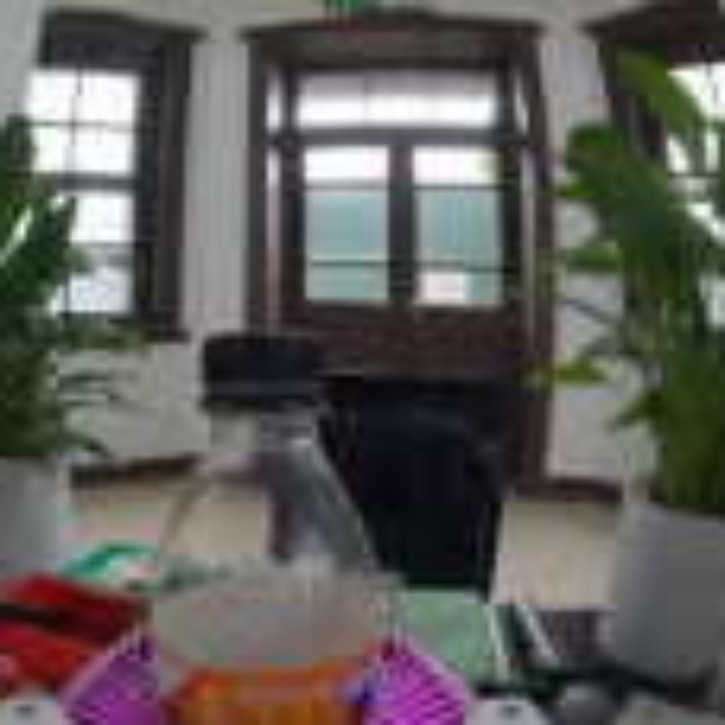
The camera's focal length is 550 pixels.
From this vantage point, how far off is the spot at (454, 117)? Use metres.
Answer: 3.46 meters
The spot at (162, 200) vs the spot at (403, 600): how much deeper into the scene is the first? Use metres.
Answer: 2.72 meters
What is the depth value of the spot at (302, 283)? Use metres.
Answer: 3.64 meters
